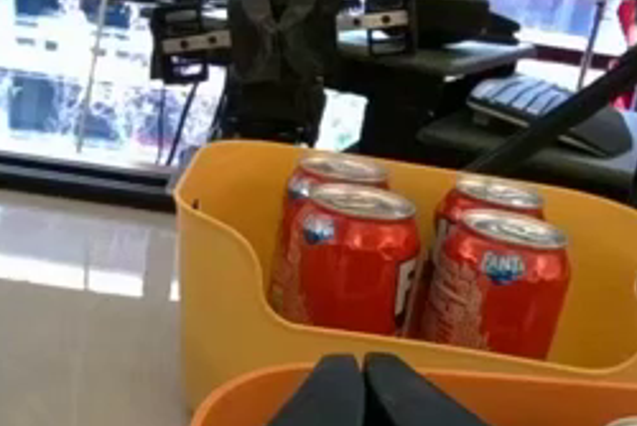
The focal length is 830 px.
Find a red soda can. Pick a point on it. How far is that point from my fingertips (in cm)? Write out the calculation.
Where the fingertips would meet: pixel (336, 392), depth ≈ 11.0 cm
Red soda can: pixel (350, 243), depth ≈ 40.9 cm
Ahead = object depth − fingertip depth = 40.9 − 11.0 = 29.9 cm
Right of the fingertips ≈ 3.5 cm
Down from the fingertips ≈ -2.1 cm
Total distance = √(ahead² + right² + down²) = √(29.9² + 3.5² + (-2.1)²) = 30.2 cm
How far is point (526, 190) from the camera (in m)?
0.51
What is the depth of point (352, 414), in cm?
8.4
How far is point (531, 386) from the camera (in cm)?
27.0
